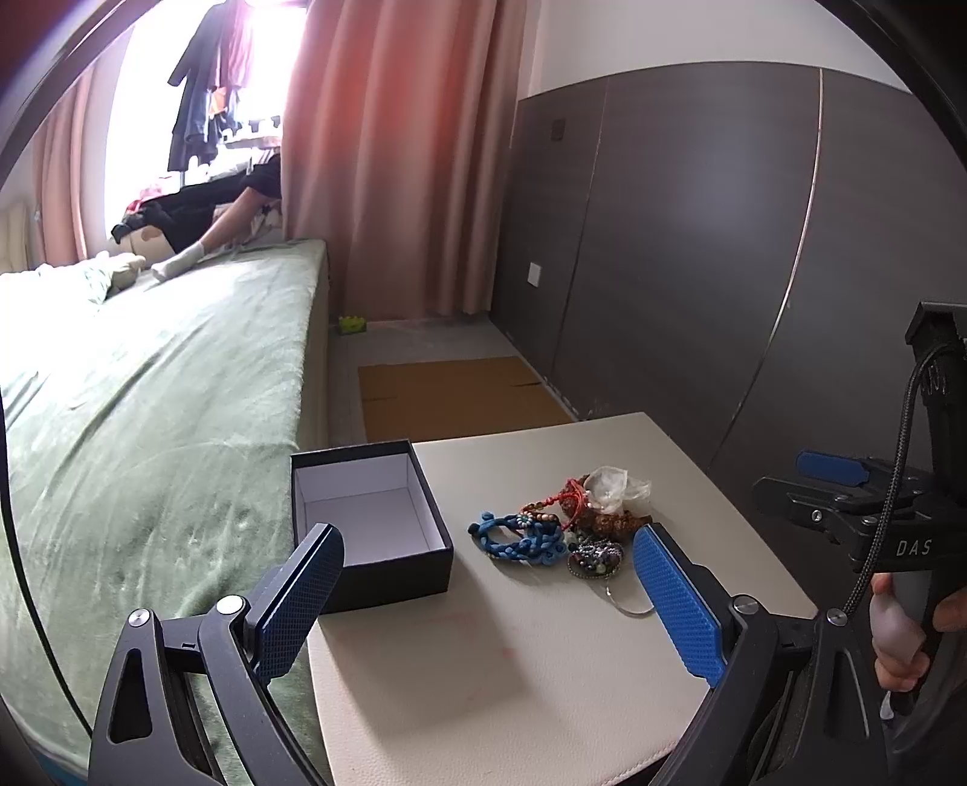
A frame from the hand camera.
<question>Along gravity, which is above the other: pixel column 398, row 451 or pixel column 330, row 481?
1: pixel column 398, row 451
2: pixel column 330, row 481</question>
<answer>1</answer>
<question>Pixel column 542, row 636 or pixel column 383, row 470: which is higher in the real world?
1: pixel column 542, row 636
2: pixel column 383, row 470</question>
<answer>2</answer>
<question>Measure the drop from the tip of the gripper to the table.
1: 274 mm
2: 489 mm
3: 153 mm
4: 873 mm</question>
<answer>3</answer>
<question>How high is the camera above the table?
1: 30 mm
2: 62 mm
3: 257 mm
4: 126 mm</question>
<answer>3</answer>
